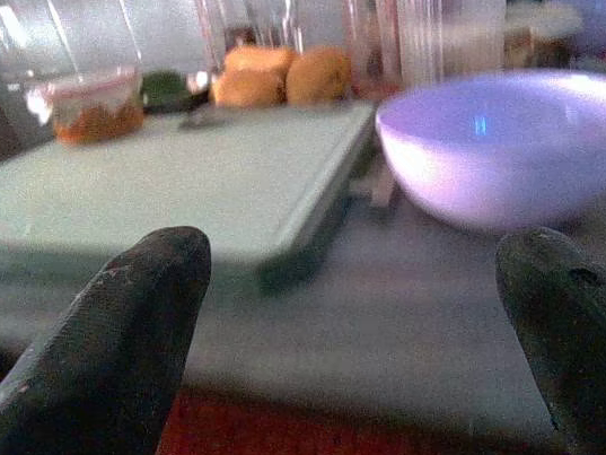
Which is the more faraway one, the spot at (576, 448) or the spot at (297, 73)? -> the spot at (297, 73)
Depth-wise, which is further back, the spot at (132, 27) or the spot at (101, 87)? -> the spot at (132, 27)
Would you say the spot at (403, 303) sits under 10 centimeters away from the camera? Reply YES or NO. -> NO
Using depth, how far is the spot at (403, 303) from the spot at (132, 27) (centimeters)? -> about 86.7 centimeters
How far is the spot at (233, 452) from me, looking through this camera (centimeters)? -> about 44.4 centimeters
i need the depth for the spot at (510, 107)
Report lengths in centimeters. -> about 29.0 centimeters
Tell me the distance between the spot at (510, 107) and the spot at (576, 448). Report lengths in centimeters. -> about 26.5 centimeters
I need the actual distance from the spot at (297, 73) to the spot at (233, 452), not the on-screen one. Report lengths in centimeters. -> about 39.3 centimeters
